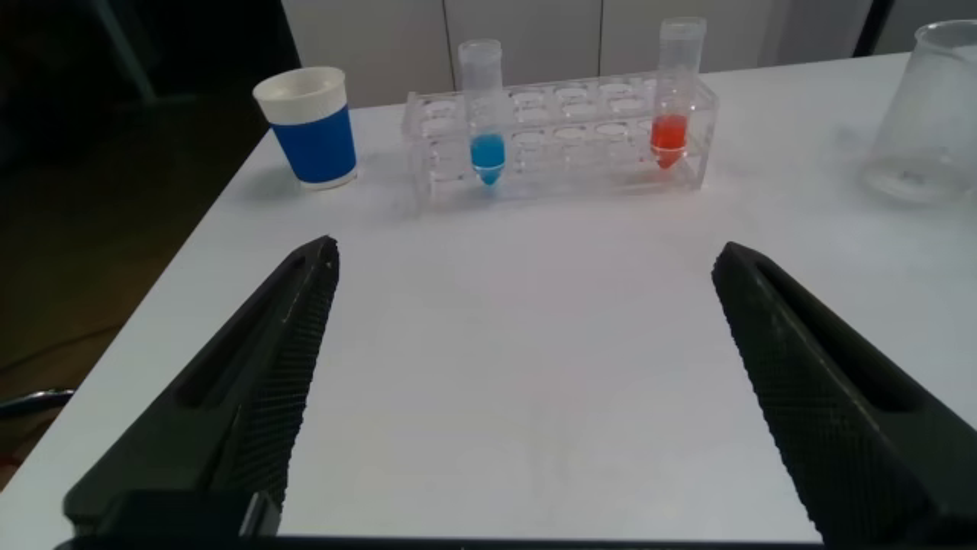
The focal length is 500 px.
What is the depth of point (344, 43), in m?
1.137
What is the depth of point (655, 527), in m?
0.211
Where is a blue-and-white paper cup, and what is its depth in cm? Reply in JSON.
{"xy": [290, 112], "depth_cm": 40.6}
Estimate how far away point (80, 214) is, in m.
2.053
